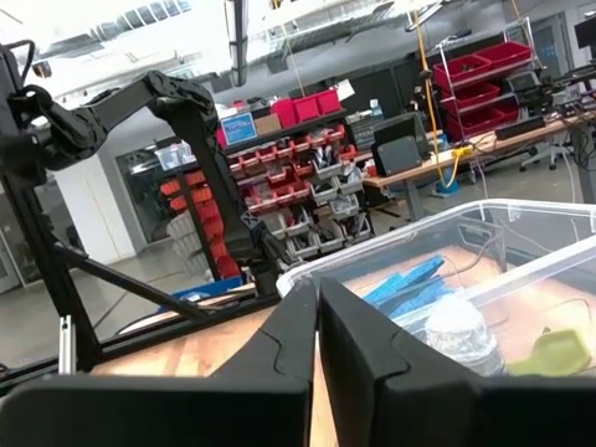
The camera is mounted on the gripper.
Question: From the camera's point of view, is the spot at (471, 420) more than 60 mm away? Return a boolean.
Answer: False

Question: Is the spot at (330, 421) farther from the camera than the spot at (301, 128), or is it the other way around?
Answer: The spot at (301, 128)

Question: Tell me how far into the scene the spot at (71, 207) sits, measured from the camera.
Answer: 4573 mm

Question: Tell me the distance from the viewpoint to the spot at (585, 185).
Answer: 2859 mm

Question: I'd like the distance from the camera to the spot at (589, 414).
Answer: 35 mm

